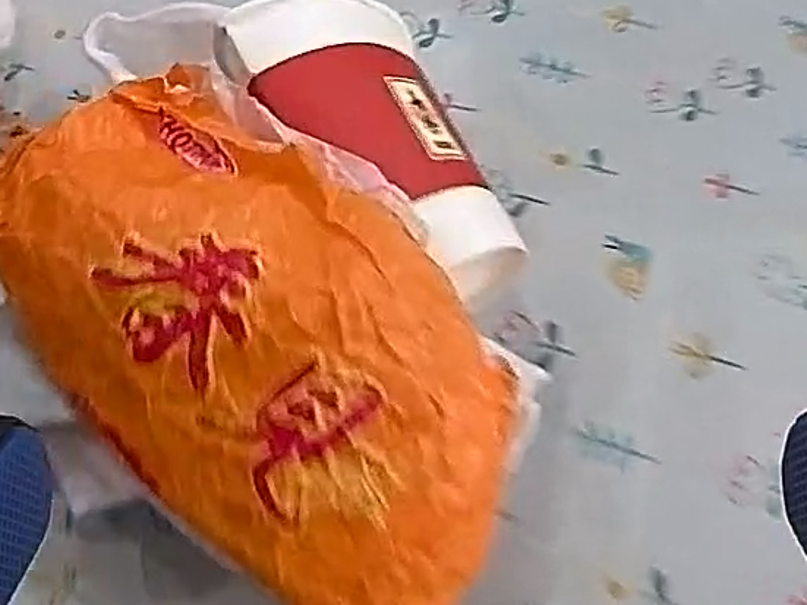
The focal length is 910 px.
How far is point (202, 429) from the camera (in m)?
0.181
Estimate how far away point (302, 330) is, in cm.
18.6
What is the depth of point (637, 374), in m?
0.253
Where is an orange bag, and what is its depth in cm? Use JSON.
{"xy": [235, 314], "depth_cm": 18.5}
